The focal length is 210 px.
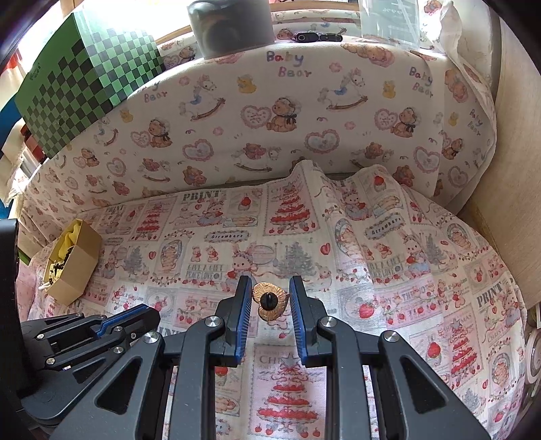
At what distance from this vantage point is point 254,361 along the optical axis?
0.411ft

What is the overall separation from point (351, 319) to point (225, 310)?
87 mm

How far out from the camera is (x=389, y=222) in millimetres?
166

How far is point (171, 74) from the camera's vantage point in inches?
5.46

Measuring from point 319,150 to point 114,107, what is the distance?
218 millimetres

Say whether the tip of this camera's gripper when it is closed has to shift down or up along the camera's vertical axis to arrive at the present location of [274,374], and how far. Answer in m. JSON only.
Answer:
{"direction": "down", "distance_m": 0.063}

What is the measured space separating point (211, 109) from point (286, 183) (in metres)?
0.11

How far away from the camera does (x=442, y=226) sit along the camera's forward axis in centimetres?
17.9

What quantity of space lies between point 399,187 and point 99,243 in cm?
37.5

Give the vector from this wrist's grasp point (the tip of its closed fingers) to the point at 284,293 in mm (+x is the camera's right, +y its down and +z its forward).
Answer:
(7, 3, -7)

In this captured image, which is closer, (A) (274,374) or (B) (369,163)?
(A) (274,374)

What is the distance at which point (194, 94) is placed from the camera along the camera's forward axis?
0.15 meters

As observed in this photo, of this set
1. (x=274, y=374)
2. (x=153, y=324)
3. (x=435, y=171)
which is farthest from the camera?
(x=435, y=171)

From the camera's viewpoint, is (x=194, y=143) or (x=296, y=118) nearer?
(x=296, y=118)

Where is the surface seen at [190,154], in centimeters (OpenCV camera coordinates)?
(-9.0, -8.3, 21.2)

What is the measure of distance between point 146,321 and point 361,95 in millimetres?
271

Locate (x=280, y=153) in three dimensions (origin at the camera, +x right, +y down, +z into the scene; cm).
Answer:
(1.0, -8.0, 21.3)

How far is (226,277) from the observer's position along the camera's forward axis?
6.71 inches

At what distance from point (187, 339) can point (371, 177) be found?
212 mm

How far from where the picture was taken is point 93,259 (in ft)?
0.63

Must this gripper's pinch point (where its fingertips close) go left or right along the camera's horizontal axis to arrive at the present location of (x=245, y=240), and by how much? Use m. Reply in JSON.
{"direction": "left", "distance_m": 0.024}

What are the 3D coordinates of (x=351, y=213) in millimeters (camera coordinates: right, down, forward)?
(79, -15, 194)

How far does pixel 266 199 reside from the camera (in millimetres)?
219

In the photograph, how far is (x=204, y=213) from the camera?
0.23m

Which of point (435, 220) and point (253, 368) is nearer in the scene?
point (253, 368)

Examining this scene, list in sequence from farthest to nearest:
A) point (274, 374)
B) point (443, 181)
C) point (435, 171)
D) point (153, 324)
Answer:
point (443, 181), point (435, 171), point (153, 324), point (274, 374)

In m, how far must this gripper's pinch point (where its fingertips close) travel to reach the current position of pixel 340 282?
0.05
